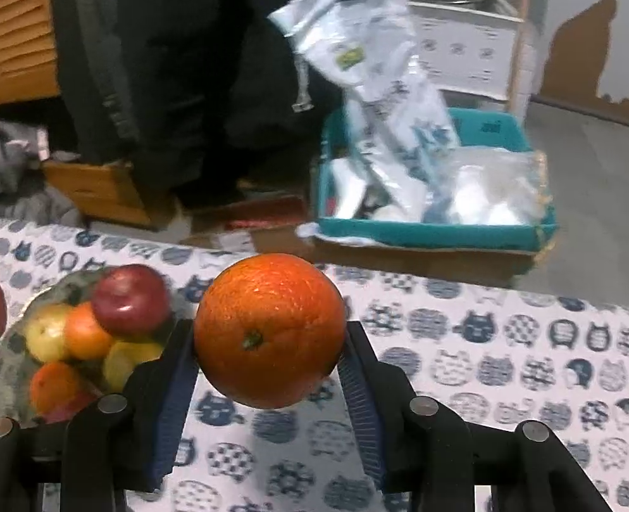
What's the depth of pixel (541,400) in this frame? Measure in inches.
13.2

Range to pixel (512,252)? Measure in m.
0.511

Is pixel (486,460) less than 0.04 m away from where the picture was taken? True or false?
False

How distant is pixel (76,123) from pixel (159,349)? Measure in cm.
52.7

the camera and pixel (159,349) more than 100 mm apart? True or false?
True

